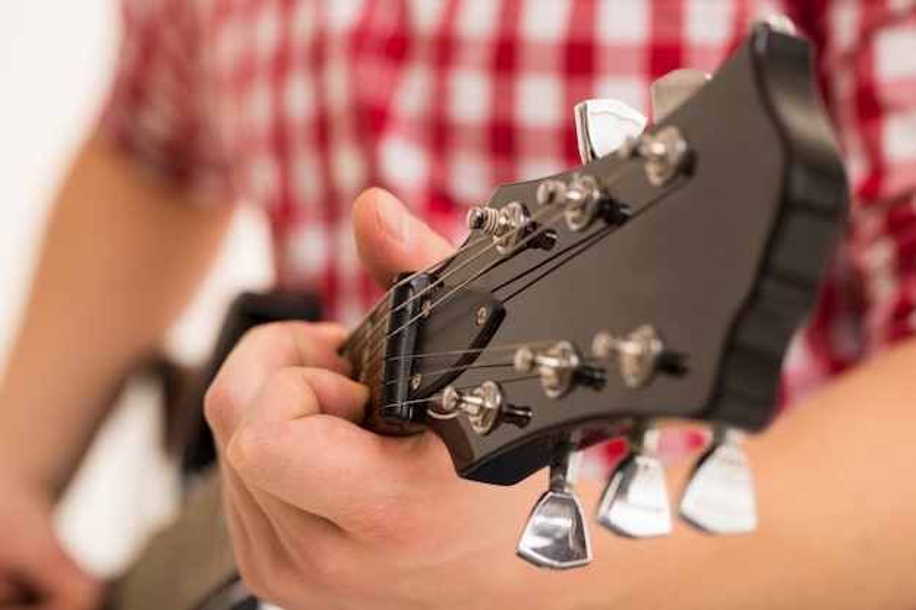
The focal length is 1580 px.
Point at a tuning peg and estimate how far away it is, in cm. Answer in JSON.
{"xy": [558, 517], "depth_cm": 41.7}
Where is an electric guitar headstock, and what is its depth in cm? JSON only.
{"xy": [625, 302], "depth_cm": 39.2}
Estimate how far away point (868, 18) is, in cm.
60.6
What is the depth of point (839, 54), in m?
0.62
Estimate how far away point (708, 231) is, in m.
0.37
